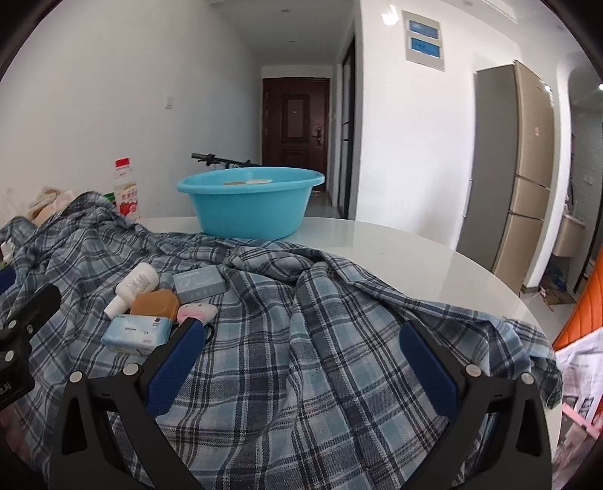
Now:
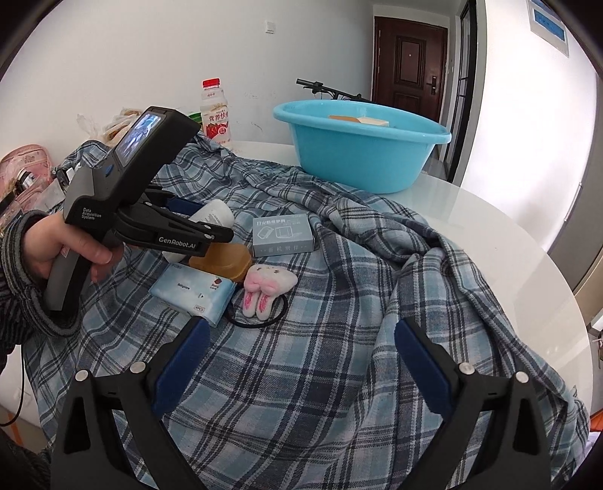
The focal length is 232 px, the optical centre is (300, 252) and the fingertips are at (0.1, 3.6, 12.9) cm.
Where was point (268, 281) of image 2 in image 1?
[195, 312]
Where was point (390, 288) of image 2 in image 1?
[291, 299]
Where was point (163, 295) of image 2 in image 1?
[115, 339]
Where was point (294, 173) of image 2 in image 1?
[199, 238]
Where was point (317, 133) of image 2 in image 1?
[214, 199]
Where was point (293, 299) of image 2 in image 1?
[217, 326]
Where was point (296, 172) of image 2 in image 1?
[200, 236]
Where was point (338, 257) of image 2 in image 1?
[245, 286]
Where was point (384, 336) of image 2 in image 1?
[294, 327]
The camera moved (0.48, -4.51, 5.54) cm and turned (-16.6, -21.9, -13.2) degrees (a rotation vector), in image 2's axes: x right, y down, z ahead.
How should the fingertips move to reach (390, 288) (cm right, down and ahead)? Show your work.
In image 1: (291, 299)
Lens distortion: small
Corrected for the turn = (291, 299) rotated by (16.6, 21.9, 13.2) degrees = (379, 239)
Shift in y = 239 - 288 = -49 px
Pixels from centre = 239 - 252 = -13 px
Depth = (focal length · move down - pixels from centre · move ahead) / shift = (232 · (-4.51) - (-13) · 5.54) / (-49) = (-1046.32 - (-72.02)) / (-49) = -974.3 / (-49) = 19.9 cm
Right of the camera ≈ 8.2 cm
Down from the camera ≈ 3.2 cm
Offset = (right, down, depth) - fingertips = (8.2, 3.2, 19.9) - (0.1, 3.6, 12.9) = (8.1, -0.4, 7.0) cm
Is that point where the fingertips would close? no
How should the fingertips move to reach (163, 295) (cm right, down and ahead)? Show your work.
In image 1: (115, 339)
Lens distortion: too large to triangulate
Depth by eye ≈ 17.8 cm
Right of the camera ≈ -12.1 cm
Down from the camera ≈ 3.8 cm
Offset = (right, down, depth) - fingertips = (-12.1, 3.8, 17.8) - (0.1, 3.6, 12.9) = (-12.2, 0.2, 4.9) cm
Is that point where the fingertips would close? no
